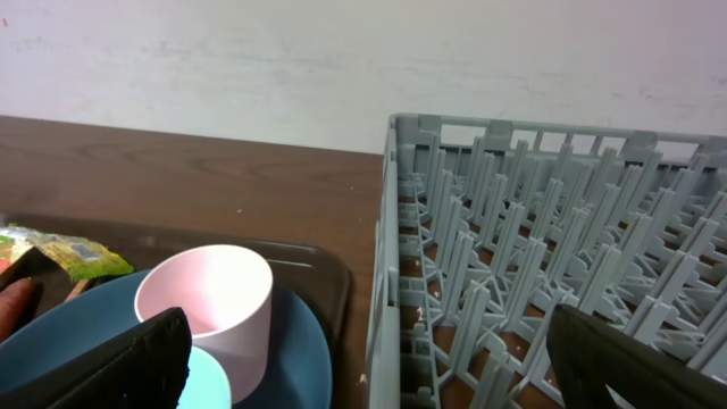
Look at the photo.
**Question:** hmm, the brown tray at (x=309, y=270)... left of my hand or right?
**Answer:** Left, that's it.

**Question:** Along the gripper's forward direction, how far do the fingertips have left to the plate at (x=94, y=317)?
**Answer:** Around 0.122 m forward.

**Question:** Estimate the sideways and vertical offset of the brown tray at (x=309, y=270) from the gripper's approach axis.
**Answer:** You'd move 0.051 m left and 0.138 m down.

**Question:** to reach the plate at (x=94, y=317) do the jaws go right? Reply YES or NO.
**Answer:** NO

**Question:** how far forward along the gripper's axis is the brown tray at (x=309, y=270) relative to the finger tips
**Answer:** I'd say 0.226 m.

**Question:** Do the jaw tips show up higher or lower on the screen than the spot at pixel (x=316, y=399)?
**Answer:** In the picture, the jaw tips appear higher than the spot at pixel (x=316, y=399).

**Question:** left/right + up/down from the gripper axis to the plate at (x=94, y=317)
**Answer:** Move the gripper 0.183 m left and 0.105 m down.

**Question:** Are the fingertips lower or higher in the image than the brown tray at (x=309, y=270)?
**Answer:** The fingertips are lower in the image.

